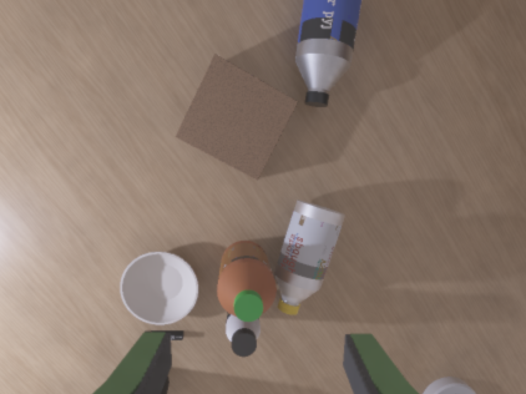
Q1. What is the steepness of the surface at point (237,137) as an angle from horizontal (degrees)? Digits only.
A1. 0

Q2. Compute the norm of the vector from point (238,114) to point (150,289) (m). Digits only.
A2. 0.278

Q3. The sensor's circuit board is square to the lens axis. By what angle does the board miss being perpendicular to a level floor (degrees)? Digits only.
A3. 83

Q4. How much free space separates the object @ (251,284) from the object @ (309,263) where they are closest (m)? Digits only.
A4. 0.007

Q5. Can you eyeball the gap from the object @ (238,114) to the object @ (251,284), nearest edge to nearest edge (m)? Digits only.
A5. 0.090

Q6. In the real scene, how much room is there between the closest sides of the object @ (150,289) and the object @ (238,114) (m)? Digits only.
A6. 0.142

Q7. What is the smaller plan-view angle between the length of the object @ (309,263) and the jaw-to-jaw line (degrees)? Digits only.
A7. 74

